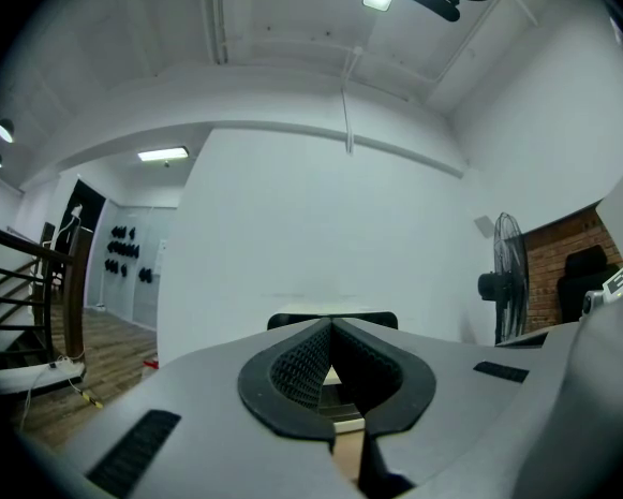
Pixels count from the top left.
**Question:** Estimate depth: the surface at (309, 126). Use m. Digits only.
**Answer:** 0.93

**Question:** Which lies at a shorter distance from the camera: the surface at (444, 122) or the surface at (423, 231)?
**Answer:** surface at (423, 231)

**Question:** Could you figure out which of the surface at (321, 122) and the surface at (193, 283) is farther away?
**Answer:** surface at (321, 122)

